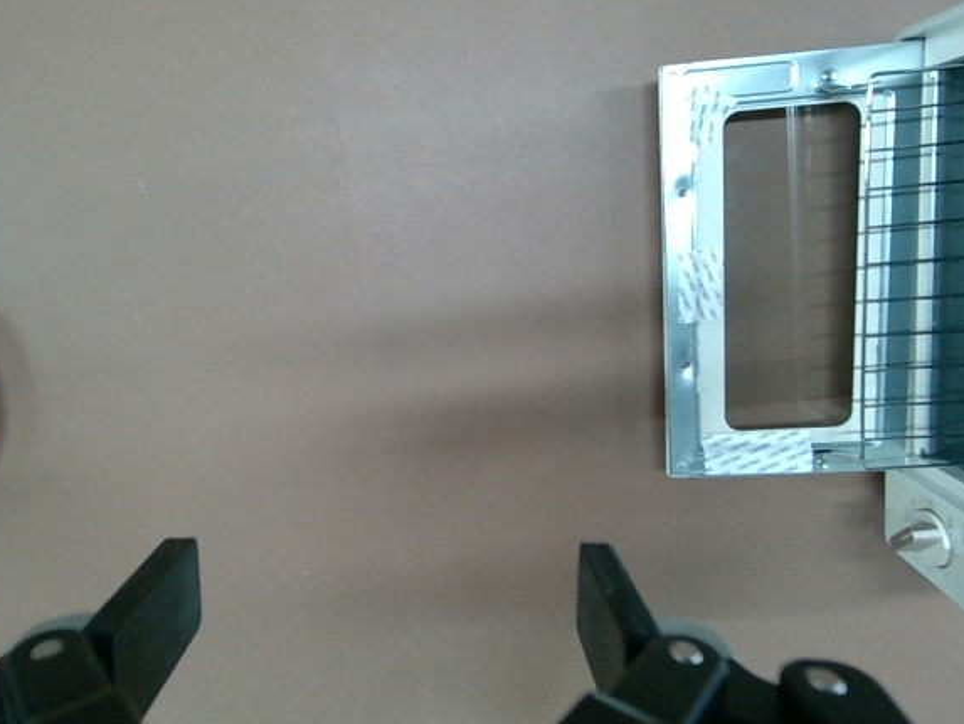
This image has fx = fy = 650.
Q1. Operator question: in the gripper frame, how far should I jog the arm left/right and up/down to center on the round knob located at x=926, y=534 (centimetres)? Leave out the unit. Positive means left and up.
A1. (-33, -12)

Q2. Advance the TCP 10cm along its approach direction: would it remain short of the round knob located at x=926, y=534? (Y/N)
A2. Y.

